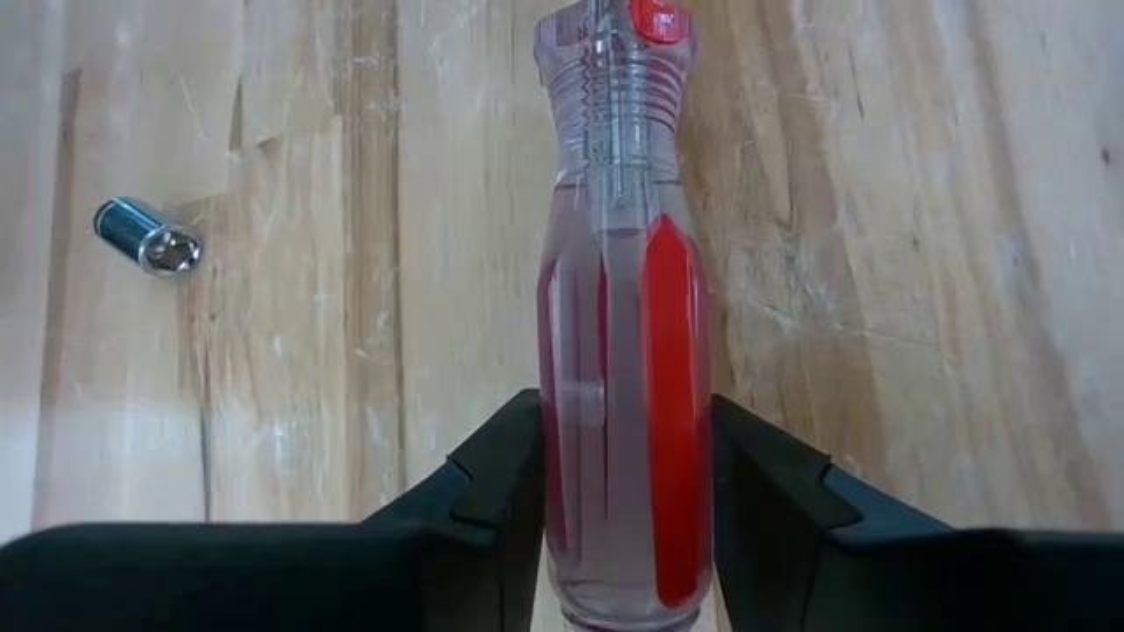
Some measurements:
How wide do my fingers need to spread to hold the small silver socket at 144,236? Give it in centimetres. 1.5
